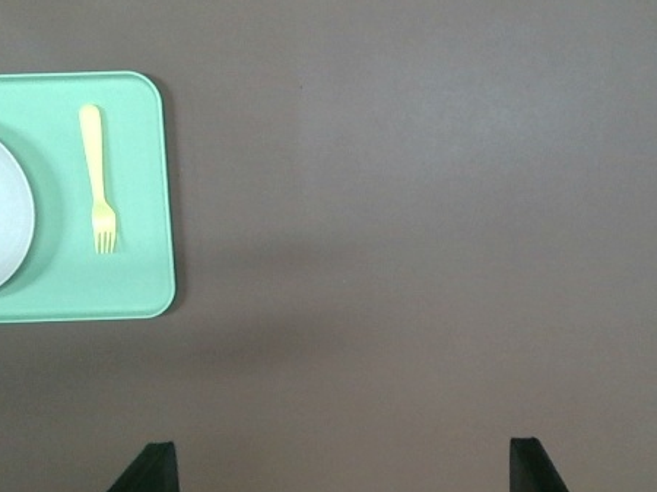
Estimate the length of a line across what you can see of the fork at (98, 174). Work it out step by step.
Actual size ≈ 16.1 cm
Edges: (90, 104), (108, 253)
Size in pixels = √((108 − 90)² + (253 − 104)²) = 150 px
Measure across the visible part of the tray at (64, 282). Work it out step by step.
Actual size ≈ 26.7 cm
Edges: (37, 75), (43, 320)
Size in pixels = √((43 − 37)² + (320 − 75)²) = 245 px
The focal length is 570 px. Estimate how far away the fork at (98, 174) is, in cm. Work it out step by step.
Distance from the camera = focal length × actual size / size in pixels = 570 × 16.1 / 150 = 61.2 cm
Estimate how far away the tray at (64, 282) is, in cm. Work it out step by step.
Distance from the camera = focal length × actual size / size in pixels = 570 × 26.7 / 245 = 62.1 cm
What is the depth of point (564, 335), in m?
0.644
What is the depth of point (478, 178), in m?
0.619
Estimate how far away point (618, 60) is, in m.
0.605
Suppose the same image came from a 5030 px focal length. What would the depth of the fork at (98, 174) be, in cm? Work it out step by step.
Distance from the camera = focal length × actual size / size in pixels = 5030 × 16.1 / 150 = 539.9 cm
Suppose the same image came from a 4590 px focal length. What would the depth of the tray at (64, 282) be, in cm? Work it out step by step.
Distance from the camera = focal length × actual size / size in pixels = 4590 × 26.7 / 245 = 500.2 cm
